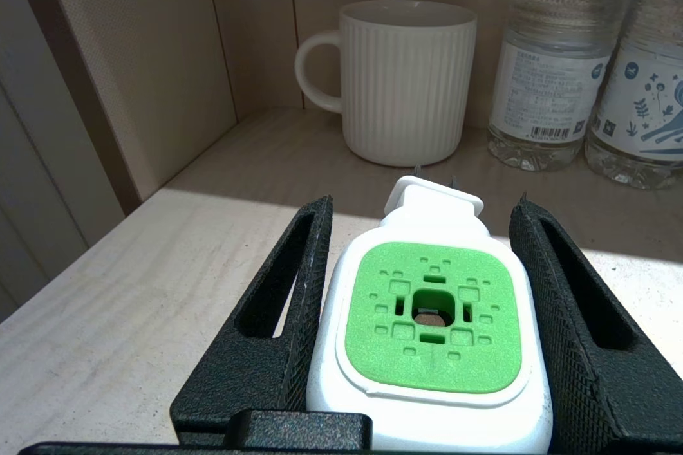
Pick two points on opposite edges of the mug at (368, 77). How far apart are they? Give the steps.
True size ~ 13.1 cm
Endpoints: (294, 67), (466, 91)
Size in the image = sqrt((466 - 294)**2 + (91 - 67)**2) = 174 px
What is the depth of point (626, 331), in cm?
8.2
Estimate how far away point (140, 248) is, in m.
0.23
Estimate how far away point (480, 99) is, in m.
0.36
